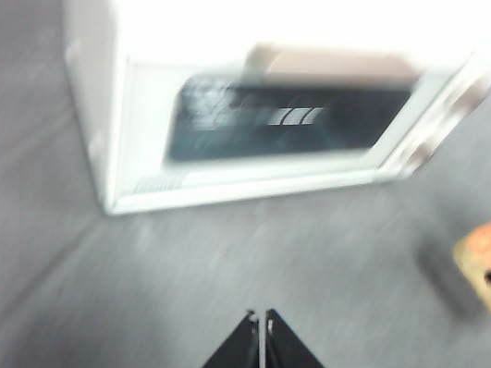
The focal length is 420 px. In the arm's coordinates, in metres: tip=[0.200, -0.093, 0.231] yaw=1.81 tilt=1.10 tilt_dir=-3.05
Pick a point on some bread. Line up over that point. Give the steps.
Bread: at (482, 268)
Where the gripper would land: below the image
Error right in the image ≈ 0.248 m
Error up in the image ≈ 0.155 m
Image right, in the arm's axes = (cos(yaw), sin(yaw)) = (cos(1.81), sin(1.81)) = (-0.237, 0.972)
Image up, in the arm's axes = (-sin(yaw), cos(yaw)) = (-0.972, -0.237)
Move = error right × image right + error up × image up = 0.248 × (-0.237, 0.972) + 0.155 × (-0.972, -0.237) = (-0.209, 0.204) m
New position = tip + move = (0.200, -0.093) + (-0.209, 0.204) = (-0.009, 0.111) m
Distance to move = √((-0.209)² + 0.204²) = 0.292 m
Lined up before the move (within 0.02 m)? 0.292 ≥ 0.02, so no
